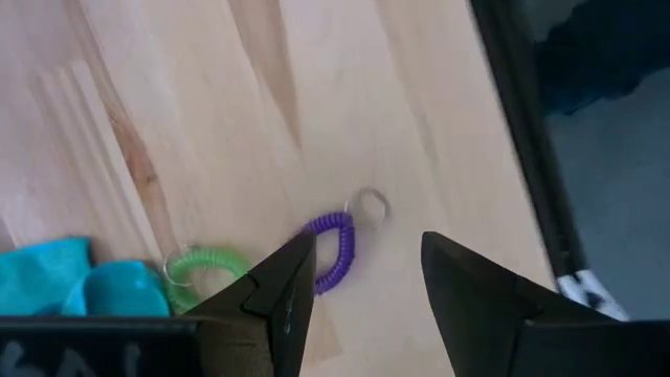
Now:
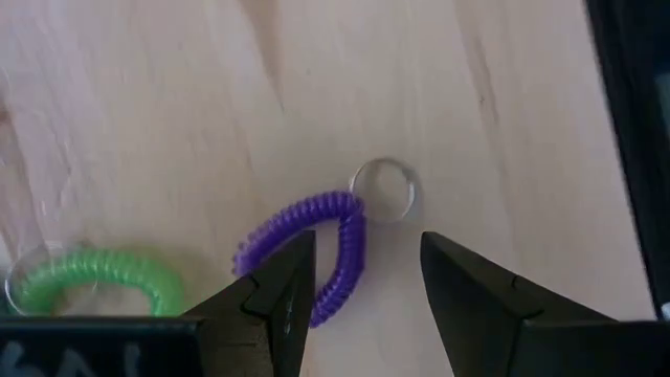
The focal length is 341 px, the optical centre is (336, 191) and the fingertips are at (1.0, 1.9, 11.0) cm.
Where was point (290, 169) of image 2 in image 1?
[308, 197]
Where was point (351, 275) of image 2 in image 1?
[347, 261]
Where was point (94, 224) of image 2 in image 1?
[204, 233]
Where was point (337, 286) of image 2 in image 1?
[339, 267]
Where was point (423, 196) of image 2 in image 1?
[392, 211]
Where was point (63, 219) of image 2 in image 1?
[187, 231]
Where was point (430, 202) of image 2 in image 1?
[397, 215]
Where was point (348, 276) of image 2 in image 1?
[345, 261]
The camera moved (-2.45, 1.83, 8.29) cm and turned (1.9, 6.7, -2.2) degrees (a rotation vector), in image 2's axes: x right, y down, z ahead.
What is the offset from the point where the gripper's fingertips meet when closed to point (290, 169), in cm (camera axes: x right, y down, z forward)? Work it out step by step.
Match in image 1: (308, 197)
Lens distortion: small
Without the rotation = (308, 197) rotated by (-1.9, -6.7, 2.2) degrees = (267, 207)
Disparity in y = 207 - 169 = 38 px
Pixels from centre = 207 - 191 = 16 px
Depth = (focal length * move down - pixels from centre * move ahead) / disparity = (341 * 1.83 - 16 * 8.29) / 38 = (624.03 - 132.64) / 38 = 491.39 / 38 = 12.9 cm
Right of the camera = (x - centre x) * depth / focal length = (290 - 336) * 12.9 / 341 = -1.7 cm
Down from the camera = (y - centre y) * depth / focal length = (169 - 191) * 12.9 / 341 = -0.8 cm
From the fingertips = (right, down, depth) - fingertips = (-1.7, -0.8, 12.9) - (1.0, 1.9, 11.0) = (-2.7, -2.7, 1.9) cm
Between the fingers? no
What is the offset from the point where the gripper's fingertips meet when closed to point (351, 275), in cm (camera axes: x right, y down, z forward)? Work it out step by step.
Match in image 1: (347, 261)
Lens distortion: small
Without the rotation = (347, 261) rotated by (-1.9, -6.7, 2.2) degrees = (304, 273)
Disparity in x = 304 - 351 = -47 px
Pixels from centre = 304 - 336 = -32 px
Depth = (focal length * move right - pixels from centre * move ahead) / disparity = (341 * (-2.45) - (-32) * 8.29) / (-47) = (-835.45 - (-265.28)) / (-47) = -570.17 / (-47) = 12.1 cm
Right of the camera = (x - centre x) * depth / focal length = (351 - 336) * 12.1 / 341 = 0.5 cm
Down from the camera = (y - centre y) * depth / focal length = (275 - 191) * 12.1 / 341 = 3.0 cm
From the fingertips = (right, down, depth) - fingertips = (0.5, 3.0, 12.1) - (1.0, 1.9, 11.0) = (-0.5, 1.1, 1.1) cm
Between the fingers? maybe
